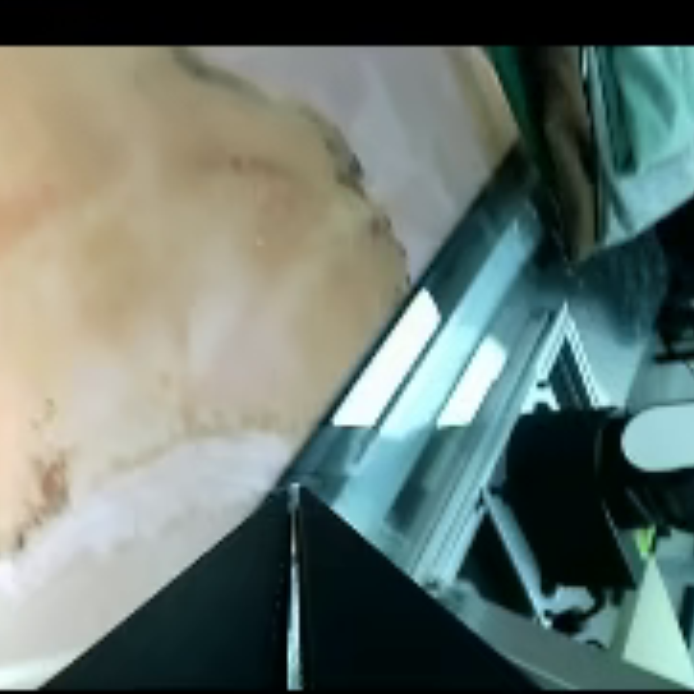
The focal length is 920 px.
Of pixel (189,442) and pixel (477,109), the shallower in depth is pixel (189,442).
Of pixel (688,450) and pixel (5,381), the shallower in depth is pixel (5,381).
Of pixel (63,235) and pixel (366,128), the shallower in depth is pixel (63,235).
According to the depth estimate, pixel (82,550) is 42.1 cm from the camera.
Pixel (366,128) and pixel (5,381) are 34.4 cm apart.
